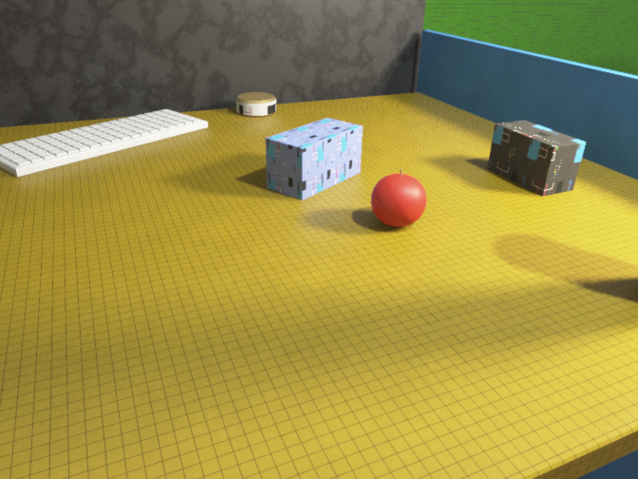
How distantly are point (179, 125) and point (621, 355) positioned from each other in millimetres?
818

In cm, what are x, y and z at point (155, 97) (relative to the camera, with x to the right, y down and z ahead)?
(-35.2, -30.6, 113.2)

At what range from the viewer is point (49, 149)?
853 mm

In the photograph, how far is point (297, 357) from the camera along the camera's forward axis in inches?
17.65

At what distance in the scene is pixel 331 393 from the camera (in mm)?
412

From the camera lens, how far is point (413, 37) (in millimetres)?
1312

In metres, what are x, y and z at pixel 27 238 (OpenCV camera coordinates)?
(-0.346, -0.002, 0.628)

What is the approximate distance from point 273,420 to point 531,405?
199 millimetres

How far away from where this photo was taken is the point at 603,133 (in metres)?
0.870

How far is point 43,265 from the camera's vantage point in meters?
0.574

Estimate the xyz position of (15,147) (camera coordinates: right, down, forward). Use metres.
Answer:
(-0.492, -0.149, 0.858)

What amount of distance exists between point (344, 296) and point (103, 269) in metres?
0.262

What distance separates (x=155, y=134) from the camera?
947 millimetres

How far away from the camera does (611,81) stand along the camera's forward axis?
83.9 centimetres

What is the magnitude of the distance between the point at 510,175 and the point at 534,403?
486mm

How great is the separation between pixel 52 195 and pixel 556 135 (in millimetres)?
734

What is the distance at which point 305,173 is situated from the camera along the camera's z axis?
0.720m
